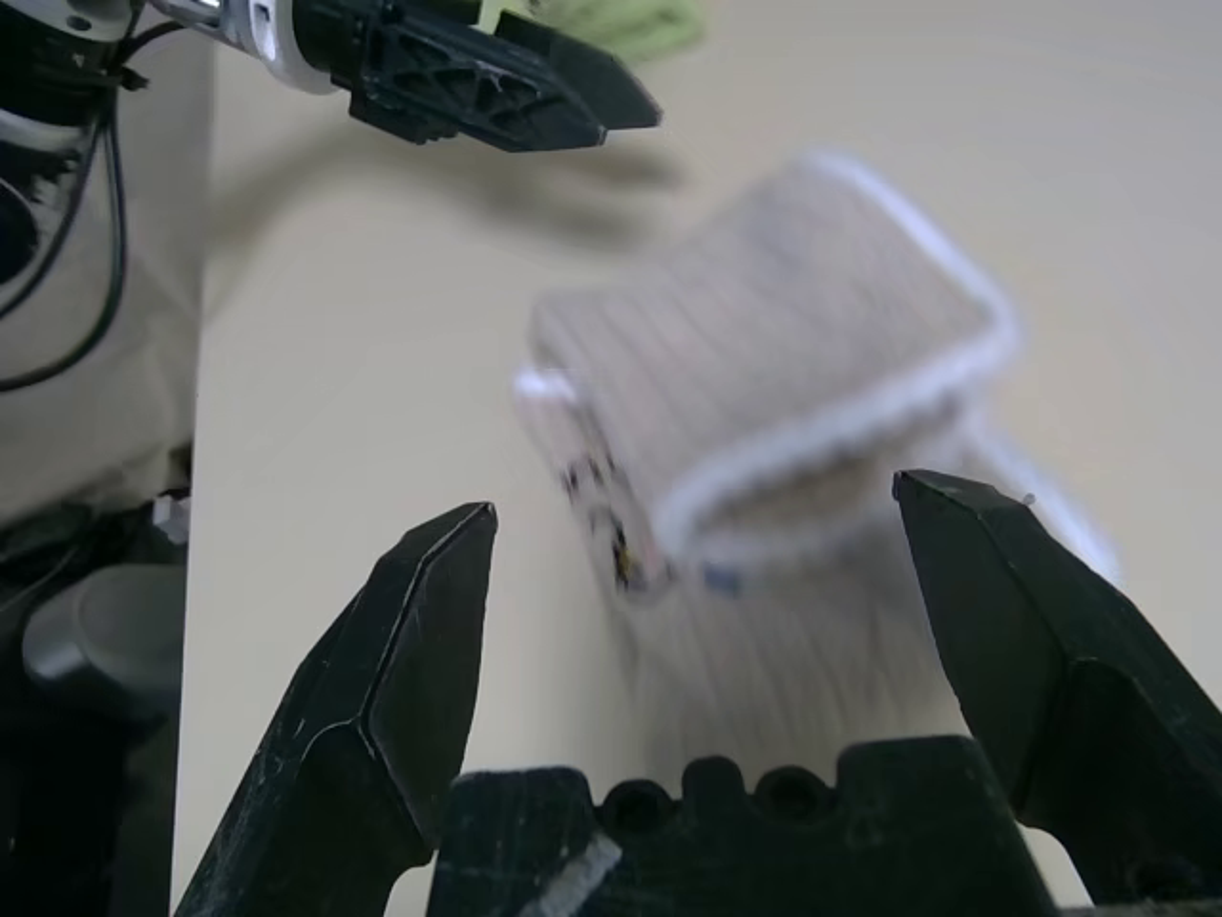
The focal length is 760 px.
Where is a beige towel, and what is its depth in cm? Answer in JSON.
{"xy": [728, 405], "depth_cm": 24.5}
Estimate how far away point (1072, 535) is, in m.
0.21
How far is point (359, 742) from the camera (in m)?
0.08
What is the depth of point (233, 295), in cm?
32.4
